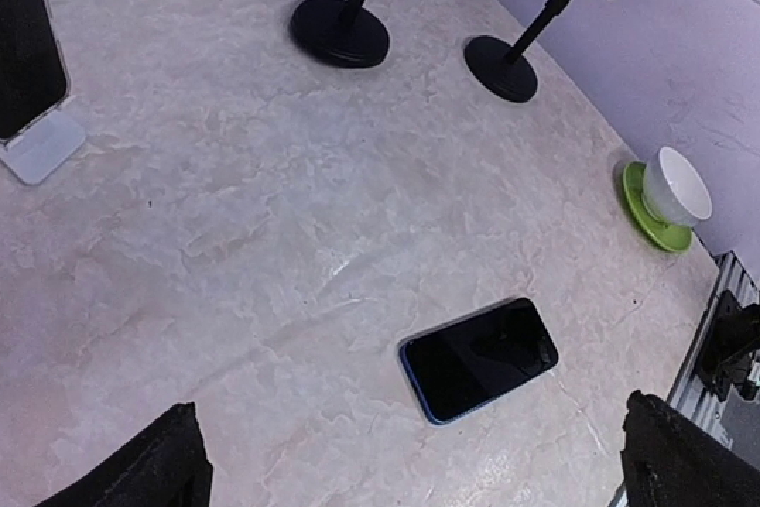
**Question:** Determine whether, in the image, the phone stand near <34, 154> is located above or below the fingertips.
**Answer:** above

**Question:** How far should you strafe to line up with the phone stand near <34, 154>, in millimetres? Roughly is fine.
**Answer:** left: 277 millimetres

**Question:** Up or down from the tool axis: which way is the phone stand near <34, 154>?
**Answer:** down

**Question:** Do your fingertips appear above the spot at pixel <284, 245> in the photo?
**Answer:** no

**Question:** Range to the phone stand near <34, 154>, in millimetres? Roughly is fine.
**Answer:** 298 millimetres

